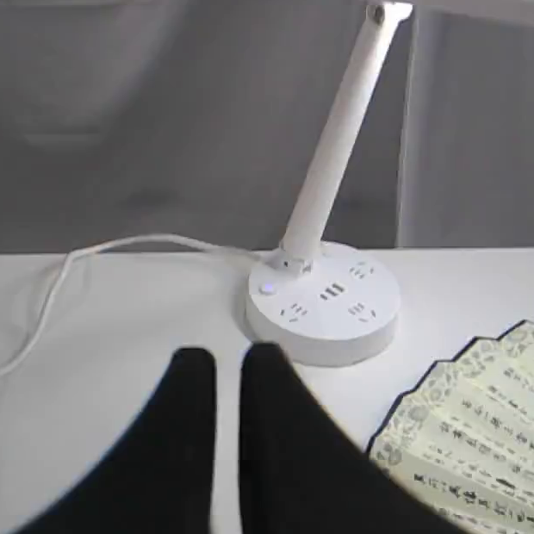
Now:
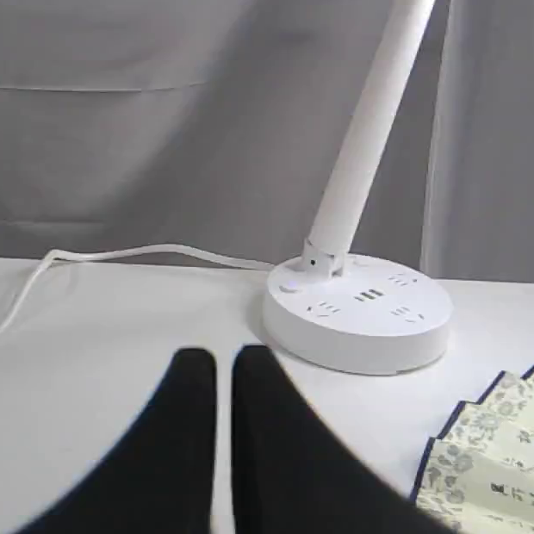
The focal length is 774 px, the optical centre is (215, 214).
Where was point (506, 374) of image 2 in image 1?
[438, 363]
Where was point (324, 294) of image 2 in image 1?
[295, 294]
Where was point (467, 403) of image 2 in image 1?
[404, 396]
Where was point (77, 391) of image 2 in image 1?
[100, 400]
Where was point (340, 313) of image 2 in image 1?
[307, 316]
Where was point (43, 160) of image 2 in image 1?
[40, 74]
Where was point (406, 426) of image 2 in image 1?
[356, 418]
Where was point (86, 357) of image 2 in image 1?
[105, 363]
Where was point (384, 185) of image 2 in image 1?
hidden
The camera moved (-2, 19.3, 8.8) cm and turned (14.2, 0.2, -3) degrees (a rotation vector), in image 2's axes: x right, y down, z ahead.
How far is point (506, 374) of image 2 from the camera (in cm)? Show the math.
Same point in image 1: (438, 363)
Lens distortion: small
With the camera's turn undone = (438, 363) rotated by (-14.2, -0.2, 3) degrees = (440, 589)
Shift in y = 589 - 374 = 215 px
Pixels from centre = 589 - 214 = 375 px
Depth = (focal length * move down - pixels from centre * move ahead) / shift = (774 * 19.3 - 375 * 8.8) / 215 = (14938.2 - 3300) / 215 = 11638.2 / 215 = 54.1 cm
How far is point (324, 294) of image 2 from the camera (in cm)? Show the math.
Same point in image 1: (295, 294)
Lens distortion: small
With the camera's turn undone = (295, 294) rotated by (-14.2, -0.2, 3) degrees = (287, 501)
Shift in y = 501 - 294 = 207 px
Pixels from centre = 501 - 214 = 287 px
Depth = (focal length * move down - pixels from centre * move ahead) / shift = (774 * 19.3 - 287 * 8.8) / 207 = (14938.2 - 2525.6) / 207 = 12412.6 / 207 = 60.0 cm
